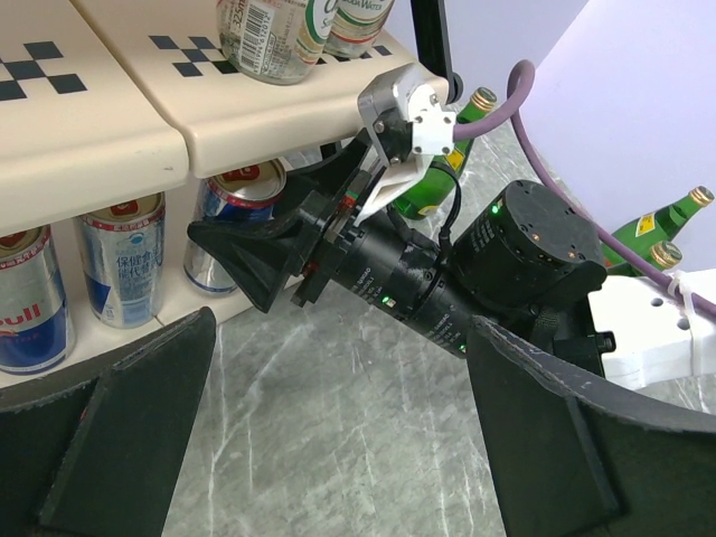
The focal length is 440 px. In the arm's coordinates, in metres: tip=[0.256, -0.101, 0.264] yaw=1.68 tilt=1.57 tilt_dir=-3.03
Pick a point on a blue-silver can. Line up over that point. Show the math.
Blue-silver can: at (242, 195)
Where the gripper would land: (224, 489)
Offset right in the image ≈ -0.041 m (as if seen from straight overhead; perspective puts the point's pixel right of the landing spot)
Offset up in the image ≈ 0.127 m
Image right, in the arm's axes = (cos(yaw), sin(yaw)) = (cos(1.68), sin(1.68)) = (-0.109, 0.994)
Image up, in the arm's axes = (-sin(yaw), cos(yaw)) = (-0.994, -0.109)
Move = offset right × image right + offset up × image up = -0.041 × (-0.109, 0.994) + 0.127 × (-0.994, -0.109) = (-0.122, -0.055) m
Target = tip + move = (0.256, -0.101) + (-0.122, -0.055) = (0.134, -0.156) m
Length of the move = √((-0.122)² + (-0.055)²) = 0.134 m
Lined up already (within 0.02 m)? 0.134 ≥ 0.02, so no
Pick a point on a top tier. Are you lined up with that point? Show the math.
Top tier: at (235, 120)
Where the gripper would land: (224, 489)
Offset right in the image ≈ -0.054 m (as if seen from straight overhead; perspective puts the point's pixel right of the landing spot)
Offset up in the image ≈ 0.122 m
Image right, in the arm's axes = (cos(yaw), sin(yaw)) = (cos(1.68), sin(1.68)) = (-0.109, 0.994)
Image up, in the arm's axes = (-sin(yaw), cos(yaw)) = (-0.994, -0.109)
Move = offset right × image right + offset up × image up = -0.054 × (-0.109, 0.994) + 0.122 × (-0.994, -0.109) = (-0.115, -0.067) m
Target = tip + move = (0.256, -0.101) + (-0.115, -0.067) = (0.141, -0.168) m
Length of the move = √((-0.115)² + (-0.067)²) = 0.133 m
Lined up (within 0.02 m)? 0.133 ≥ 0.02, so no
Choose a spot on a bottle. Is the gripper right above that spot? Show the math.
Bottle: at (423, 198)
Where the gripper would land: (224, 489)
Offset right in the image ≈ 0.178 m
Offset up in the image ≈ 0.356 m
Image right, in the arm's axes = (cos(yaw), sin(yaw)) = (cos(1.68), sin(1.68)) = (-0.109, 0.994)
Image up, in the arm's axes = (-sin(yaw), cos(yaw)) = (-0.994, -0.109)
Move = offset right × image right + offset up × image up = 0.178 × (-0.109, 0.994) + 0.356 × (-0.994, -0.109) = (-0.373, 0.138) m
Target = tip + move = (0.256, -0.101) + (-0.373, 0.138) = (-0.117, 0.037) m
Length of the move = √((-0.373)² + 0.138²) = 0.398 m
Lined up (within 0.02 m)? 0.398 ≥ 0.02, so no
